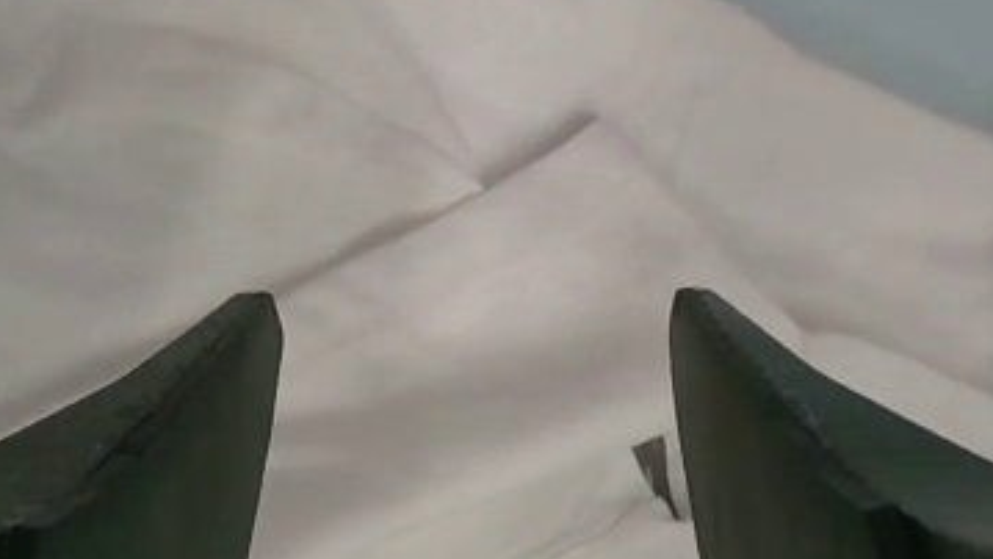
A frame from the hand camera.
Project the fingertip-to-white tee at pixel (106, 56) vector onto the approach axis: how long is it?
Around 9.1 centimeters.
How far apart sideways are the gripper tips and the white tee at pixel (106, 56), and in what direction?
7.9 centimeters left.
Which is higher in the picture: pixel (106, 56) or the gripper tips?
Pixel (106, 56).
